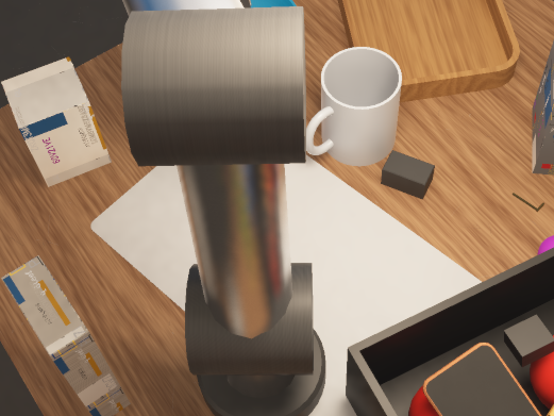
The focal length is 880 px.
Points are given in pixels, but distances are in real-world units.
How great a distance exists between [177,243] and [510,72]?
1.443ft

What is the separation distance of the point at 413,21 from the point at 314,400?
51.9 centimetres

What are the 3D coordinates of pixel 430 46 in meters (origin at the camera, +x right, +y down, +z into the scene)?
(0.188, -0.199, 1.091)

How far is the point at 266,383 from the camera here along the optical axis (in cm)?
80.1

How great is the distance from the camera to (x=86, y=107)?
93.8 centimetres

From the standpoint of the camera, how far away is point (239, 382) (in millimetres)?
804

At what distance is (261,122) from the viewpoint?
1.672ft

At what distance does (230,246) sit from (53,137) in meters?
0.404

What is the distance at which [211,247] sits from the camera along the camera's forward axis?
0.630 m

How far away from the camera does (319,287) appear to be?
927 mm

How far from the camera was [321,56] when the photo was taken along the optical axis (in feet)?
3.593

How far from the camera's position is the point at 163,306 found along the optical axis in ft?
3.037

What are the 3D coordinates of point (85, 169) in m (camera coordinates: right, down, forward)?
(-0.221, -0.044, 1.017)

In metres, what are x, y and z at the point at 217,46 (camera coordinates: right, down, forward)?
(-0.034, -0.093, 0.507)

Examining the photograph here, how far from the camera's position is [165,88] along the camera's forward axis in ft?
1.657
